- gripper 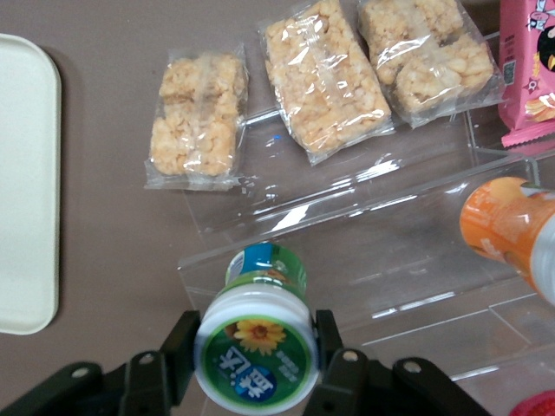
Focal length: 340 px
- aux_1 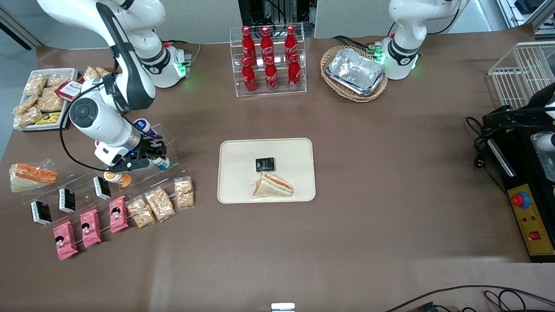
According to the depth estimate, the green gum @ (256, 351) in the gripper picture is 134mm from the camera.
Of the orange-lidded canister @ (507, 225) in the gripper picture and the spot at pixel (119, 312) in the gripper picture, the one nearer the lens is the orange-lidded canister @ (507, 225) in the gripper picture.
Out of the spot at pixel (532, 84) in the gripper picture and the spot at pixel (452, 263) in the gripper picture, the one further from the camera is the spot at pixel (452, 263) in the gripper picture.
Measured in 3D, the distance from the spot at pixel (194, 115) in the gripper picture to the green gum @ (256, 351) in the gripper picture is 173mm.
